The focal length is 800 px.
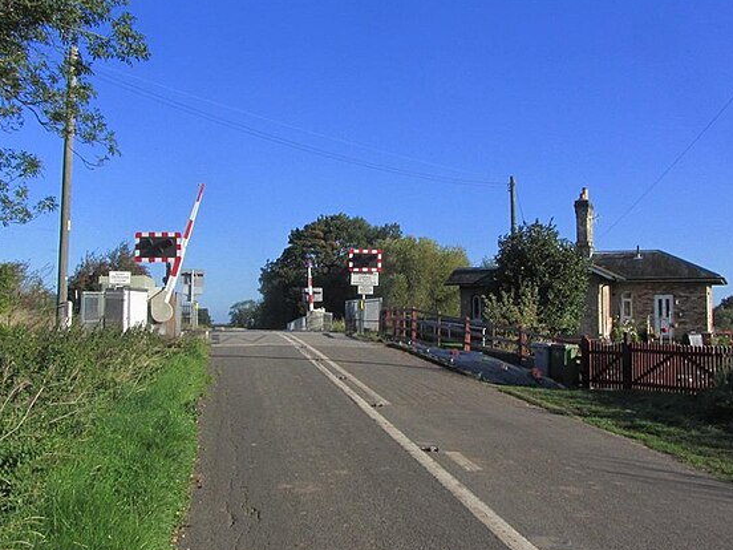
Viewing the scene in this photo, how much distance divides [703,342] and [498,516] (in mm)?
29109

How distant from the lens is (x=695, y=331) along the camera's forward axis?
41.3 meters

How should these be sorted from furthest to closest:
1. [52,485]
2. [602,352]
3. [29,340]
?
[602,352]
[29,340]
[52,485]

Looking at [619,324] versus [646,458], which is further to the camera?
[619,324]

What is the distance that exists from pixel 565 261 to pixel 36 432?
27.3m

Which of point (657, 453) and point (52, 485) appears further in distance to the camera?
point (657, 453)

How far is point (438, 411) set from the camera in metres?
13.6

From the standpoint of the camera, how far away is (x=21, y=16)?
7.24 meters

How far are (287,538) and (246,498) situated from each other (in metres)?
1.30

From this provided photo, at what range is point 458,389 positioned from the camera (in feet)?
56.0

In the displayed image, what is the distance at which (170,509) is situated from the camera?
654cm

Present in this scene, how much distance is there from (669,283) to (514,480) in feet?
121

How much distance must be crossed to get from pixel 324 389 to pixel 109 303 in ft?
18.8

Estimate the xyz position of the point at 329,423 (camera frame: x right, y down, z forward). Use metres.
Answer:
(-0.54, 2.19, 11.82)

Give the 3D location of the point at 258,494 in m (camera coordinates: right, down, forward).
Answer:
(-1.03, 2.08, 7.57)

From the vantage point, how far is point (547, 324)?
3035 cm

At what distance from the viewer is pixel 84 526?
5.31m

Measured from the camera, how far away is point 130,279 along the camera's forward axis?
22199 mm

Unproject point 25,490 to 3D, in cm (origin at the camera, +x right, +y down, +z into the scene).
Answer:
(-205, 130, 479)

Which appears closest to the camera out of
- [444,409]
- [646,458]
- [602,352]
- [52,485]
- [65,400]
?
[52,485]

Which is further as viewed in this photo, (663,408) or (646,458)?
(663,408)

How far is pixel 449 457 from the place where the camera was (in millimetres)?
9485

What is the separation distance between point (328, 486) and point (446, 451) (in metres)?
2.43
